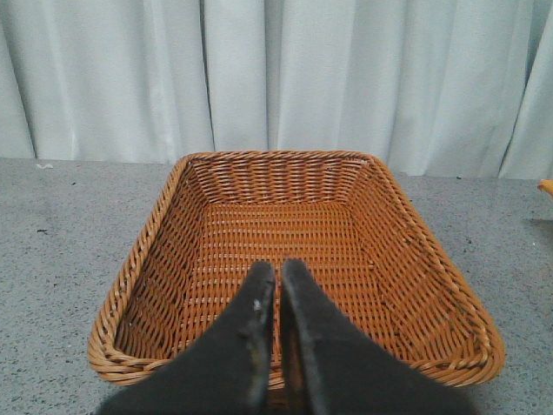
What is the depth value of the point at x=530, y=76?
569 mm
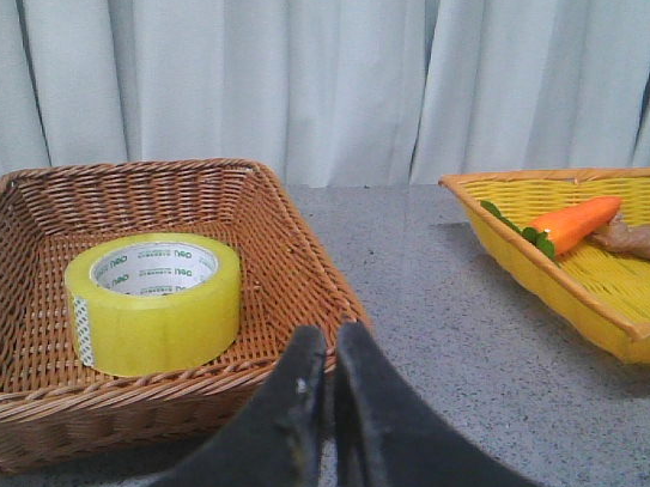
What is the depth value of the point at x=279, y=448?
67 mm
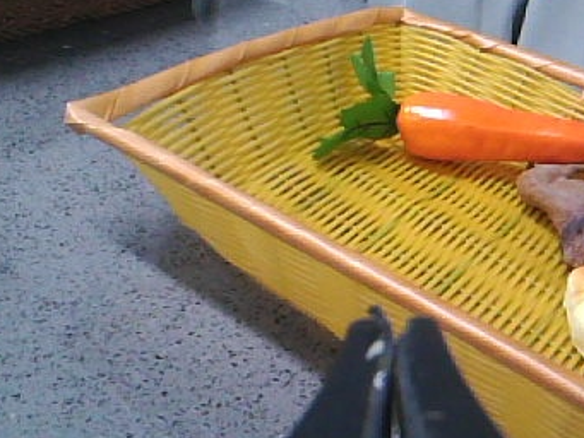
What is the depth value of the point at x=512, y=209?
470 mm
